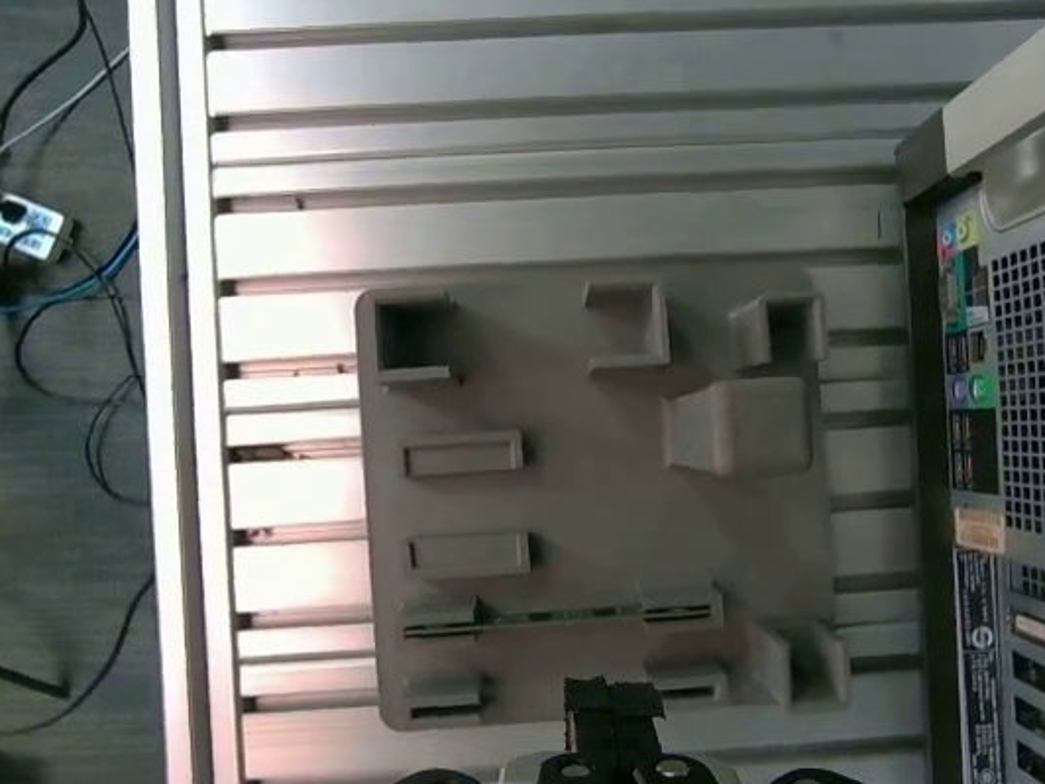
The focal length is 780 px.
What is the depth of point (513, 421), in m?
0.364
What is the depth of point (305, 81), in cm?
37.2
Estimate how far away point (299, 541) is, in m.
0.370
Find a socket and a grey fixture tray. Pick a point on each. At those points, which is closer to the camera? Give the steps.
Socket: at (46, 244), depth ~ 116.0 cm
Grey fixture tray: at (596, 464), depth ~ 36.5 cm
Comparison: 36.5 < 116.0
Answer: grey fixture tray
